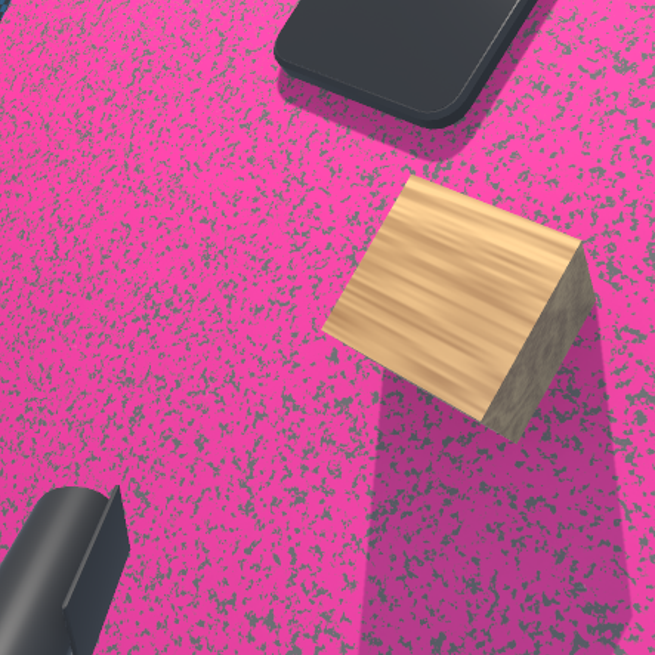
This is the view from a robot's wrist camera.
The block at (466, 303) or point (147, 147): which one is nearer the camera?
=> the block at (466, 303)
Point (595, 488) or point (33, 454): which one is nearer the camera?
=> point (595, 488)
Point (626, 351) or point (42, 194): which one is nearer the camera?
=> point (626, 351)
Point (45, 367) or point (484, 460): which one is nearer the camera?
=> point (484, 460)
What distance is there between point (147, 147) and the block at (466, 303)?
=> Straight line: 0.155 metres.
